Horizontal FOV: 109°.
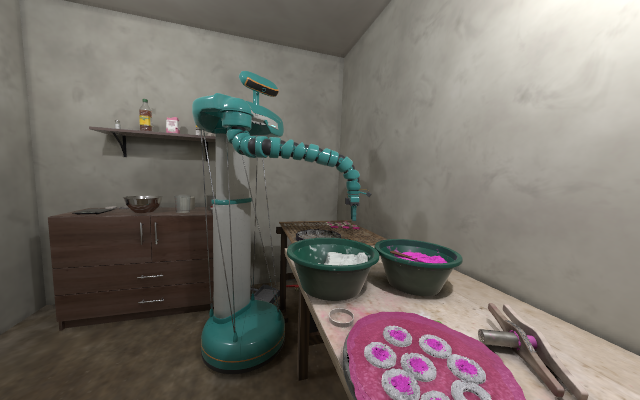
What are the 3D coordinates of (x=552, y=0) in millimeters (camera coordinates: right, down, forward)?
(798, -685, 786)

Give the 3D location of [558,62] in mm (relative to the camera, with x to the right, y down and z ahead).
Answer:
(802, -462, 770)

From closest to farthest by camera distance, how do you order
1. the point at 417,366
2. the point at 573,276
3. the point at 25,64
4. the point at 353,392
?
the point at 353,392
the point at 417,366
the point at 573,276
the point at 25,64

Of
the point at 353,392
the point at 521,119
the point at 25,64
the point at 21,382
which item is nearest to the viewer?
the point at 353,392

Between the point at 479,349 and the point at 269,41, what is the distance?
2.72 m

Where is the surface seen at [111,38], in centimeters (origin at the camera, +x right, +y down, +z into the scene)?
(-174.6, -135.2, 191.8)

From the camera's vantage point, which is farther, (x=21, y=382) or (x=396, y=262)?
(x=21, y=382)

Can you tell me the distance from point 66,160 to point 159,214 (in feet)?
3.19

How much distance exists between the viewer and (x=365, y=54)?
205.1cm

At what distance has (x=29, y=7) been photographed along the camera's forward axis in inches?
69.08

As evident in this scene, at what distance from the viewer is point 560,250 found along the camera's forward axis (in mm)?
762

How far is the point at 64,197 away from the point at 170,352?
5.311ft

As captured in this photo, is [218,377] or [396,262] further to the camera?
[218,377]

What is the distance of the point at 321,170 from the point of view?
2581mm

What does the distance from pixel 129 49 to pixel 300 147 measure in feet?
6.60

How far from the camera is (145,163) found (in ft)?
6.83

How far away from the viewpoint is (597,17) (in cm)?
68.4

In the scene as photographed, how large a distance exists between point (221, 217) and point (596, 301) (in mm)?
1649

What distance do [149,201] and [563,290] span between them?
7.882 feet

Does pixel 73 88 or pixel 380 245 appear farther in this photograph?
pixel 73 88

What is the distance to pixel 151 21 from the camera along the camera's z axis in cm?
198.4

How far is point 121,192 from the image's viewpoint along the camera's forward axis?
2.05m

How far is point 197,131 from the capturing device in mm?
2052
